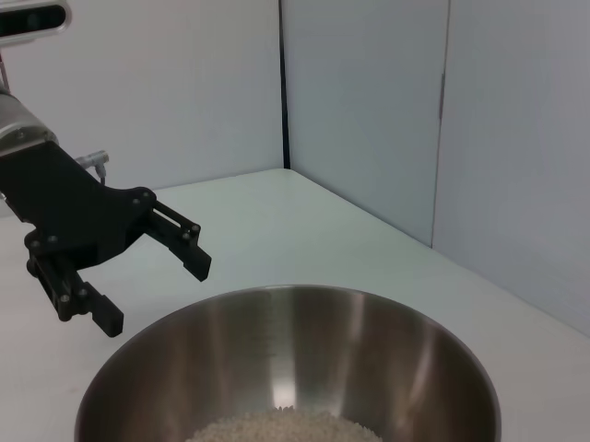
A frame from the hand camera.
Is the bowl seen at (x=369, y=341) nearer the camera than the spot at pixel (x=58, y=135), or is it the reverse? The bowl seen at (x=369, y=341).
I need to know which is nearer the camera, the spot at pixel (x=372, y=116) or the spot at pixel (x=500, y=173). The spot at pixel (x=500, y=173).
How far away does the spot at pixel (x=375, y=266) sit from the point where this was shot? 62.0 cm.
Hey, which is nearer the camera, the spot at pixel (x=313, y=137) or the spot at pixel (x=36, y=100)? The spot at pixel (x=36, y=100).
